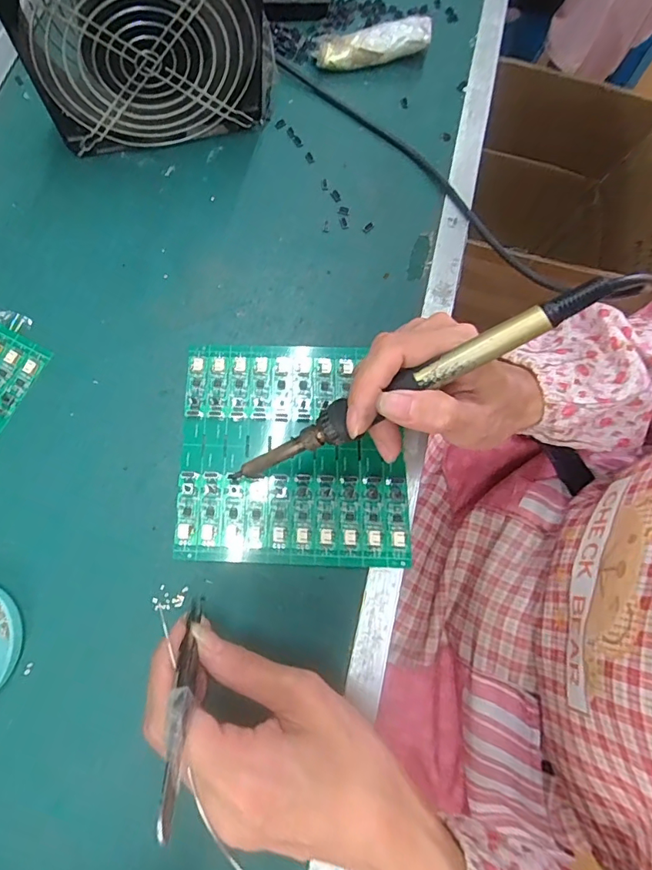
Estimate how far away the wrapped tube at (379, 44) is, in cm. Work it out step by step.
Edge pixels: (314, 60), (432, 31)
True size ≈ 9.8 cm
Size in the image = sqrt((432 - 314)^2 + (60 - 31)^2) = 122 px
Focal length ≈ 490 px
Distance from the camera = focal length * true size / size in the image = 490 * 9.8 / 122 = 39.4 cm
